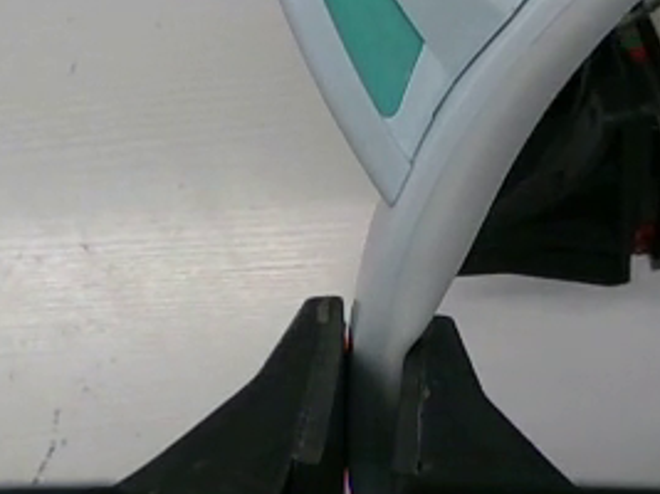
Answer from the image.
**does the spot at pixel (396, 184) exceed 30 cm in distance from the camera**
No

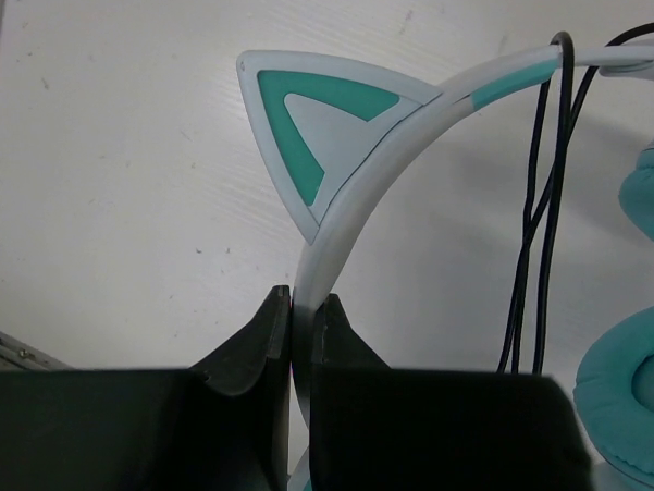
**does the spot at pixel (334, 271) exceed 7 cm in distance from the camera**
Yes

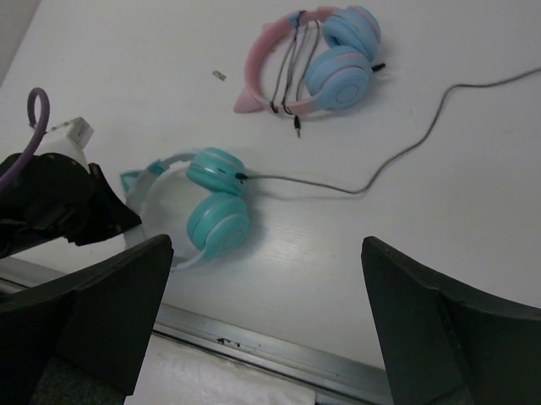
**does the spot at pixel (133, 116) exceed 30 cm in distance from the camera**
Yes

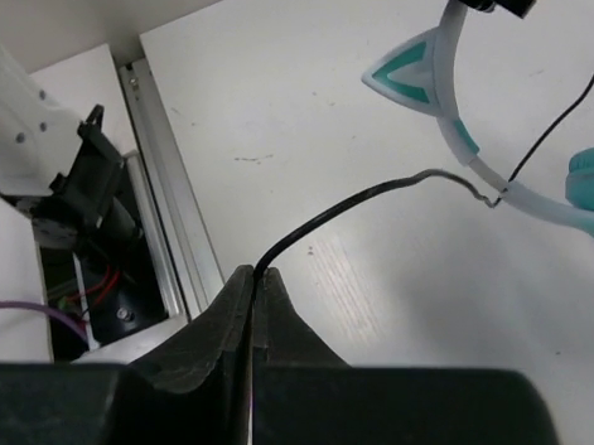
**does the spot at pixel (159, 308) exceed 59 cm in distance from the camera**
No

